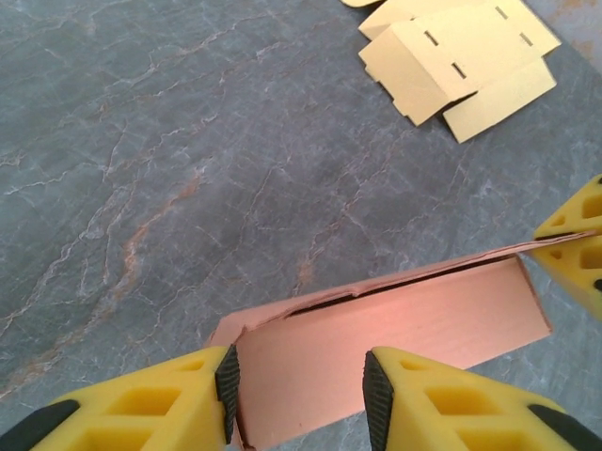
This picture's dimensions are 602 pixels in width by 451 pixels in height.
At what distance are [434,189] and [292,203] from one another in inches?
5.37

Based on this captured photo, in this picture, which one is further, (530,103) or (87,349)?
(530,103)

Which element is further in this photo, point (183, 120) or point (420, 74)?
point (420, 74)

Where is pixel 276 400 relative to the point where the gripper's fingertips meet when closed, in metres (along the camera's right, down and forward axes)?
(-0.008, 0.027, 0.037)

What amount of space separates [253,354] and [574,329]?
304 mm

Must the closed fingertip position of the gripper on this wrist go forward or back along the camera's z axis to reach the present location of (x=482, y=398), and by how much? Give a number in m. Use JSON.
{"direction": "back", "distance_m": 0.028}

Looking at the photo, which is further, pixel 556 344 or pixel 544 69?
pixel 544 69

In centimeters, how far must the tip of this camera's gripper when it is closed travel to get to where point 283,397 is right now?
4.7

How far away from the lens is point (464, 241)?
314mm

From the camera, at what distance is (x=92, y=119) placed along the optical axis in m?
0.26

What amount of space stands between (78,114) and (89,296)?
0.438ft

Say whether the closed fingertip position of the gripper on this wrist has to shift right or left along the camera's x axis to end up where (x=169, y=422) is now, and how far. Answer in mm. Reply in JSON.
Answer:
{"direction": "left", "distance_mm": 21}

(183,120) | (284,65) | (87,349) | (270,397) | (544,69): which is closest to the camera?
(270,397)

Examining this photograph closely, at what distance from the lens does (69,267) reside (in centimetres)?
21.6

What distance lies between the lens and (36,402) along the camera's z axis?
185 mm

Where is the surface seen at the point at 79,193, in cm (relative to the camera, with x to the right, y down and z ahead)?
(-14.0, -2.1, 23.6)

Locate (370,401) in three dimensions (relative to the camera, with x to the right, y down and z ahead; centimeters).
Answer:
(1.7, 4.1, 8.6)

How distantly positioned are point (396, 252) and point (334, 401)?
16.9 centimetres

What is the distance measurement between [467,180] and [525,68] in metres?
0.18

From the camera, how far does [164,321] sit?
0.22 meters

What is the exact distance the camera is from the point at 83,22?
0.30 m

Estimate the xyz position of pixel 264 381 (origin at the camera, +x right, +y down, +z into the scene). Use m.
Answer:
(-0.011, 0.056, 0.133)

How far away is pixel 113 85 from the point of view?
0.913 ft

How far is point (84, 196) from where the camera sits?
236 millimetres

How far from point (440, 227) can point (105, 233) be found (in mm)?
255

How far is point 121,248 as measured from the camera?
22.9cm

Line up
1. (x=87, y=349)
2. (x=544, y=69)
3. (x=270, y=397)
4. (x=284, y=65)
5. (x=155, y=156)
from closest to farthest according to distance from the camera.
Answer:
(x=270, y=397), (x=87, y=349), (x=155, y=156), (x=284, y=65), (x=544, y=69)
